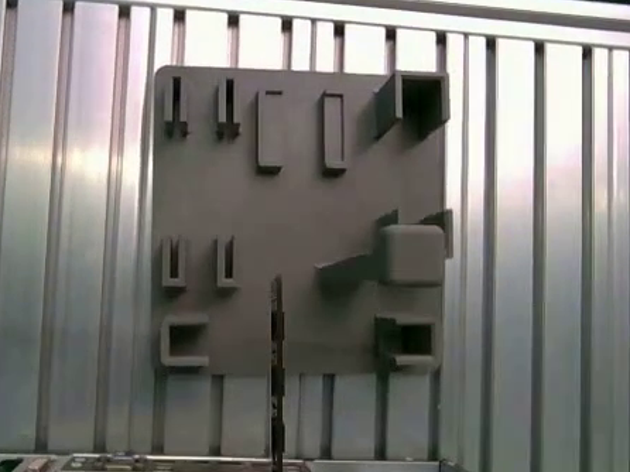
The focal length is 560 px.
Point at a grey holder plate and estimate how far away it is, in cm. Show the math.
Pixel: (281, 167)
Edges: (298, 372), (302, 73)
Apparent span = sqrt((302 - 298)^2 + (372 - 73)^2) = 299 px
True span ≈ 21.5 cm
Distance = focal length * true span / apparent span = 560 * 21.5 / 299 = 40.3 cm
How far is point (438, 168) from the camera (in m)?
0.41
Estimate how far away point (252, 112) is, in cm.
39.7
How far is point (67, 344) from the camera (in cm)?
38.5
